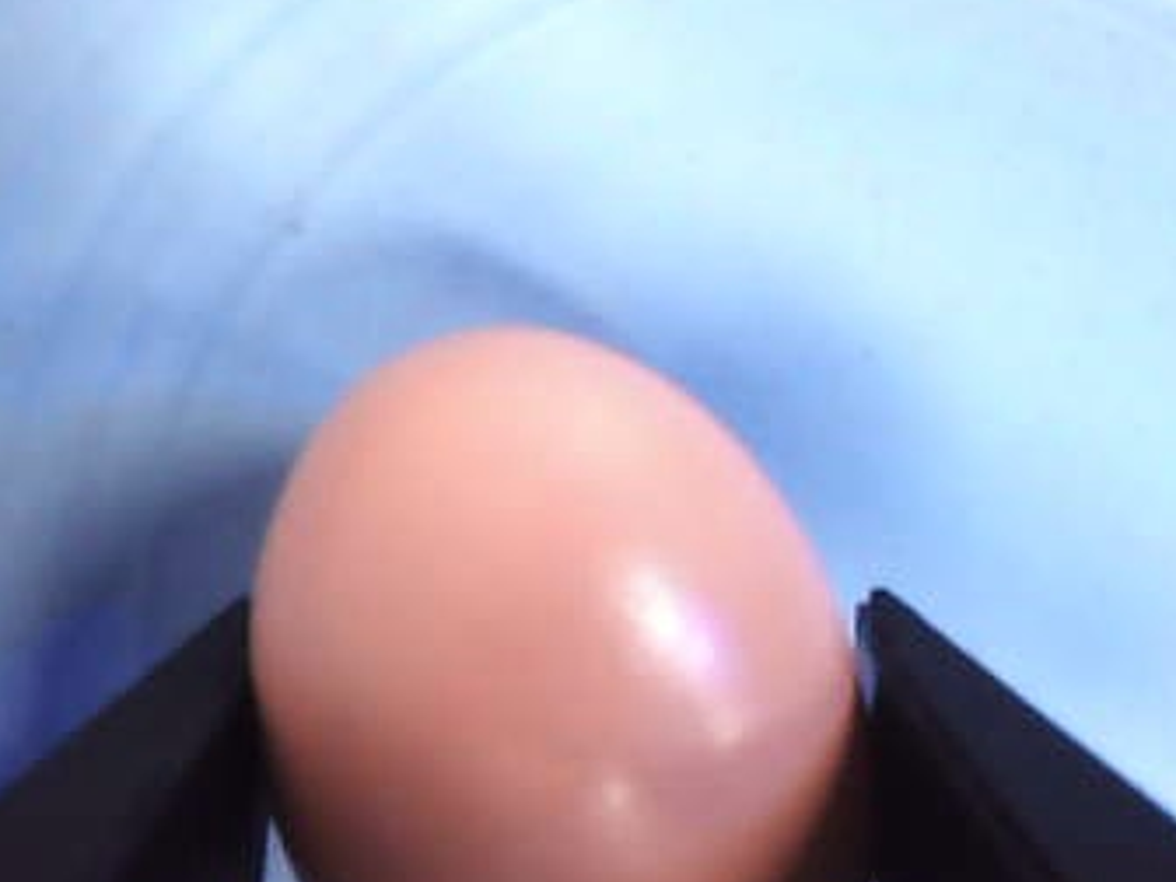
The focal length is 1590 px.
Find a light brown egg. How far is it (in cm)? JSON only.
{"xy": [558, 673], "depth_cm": 9.6}
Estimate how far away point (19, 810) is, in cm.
9.1
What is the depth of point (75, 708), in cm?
12.6
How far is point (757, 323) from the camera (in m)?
0.153
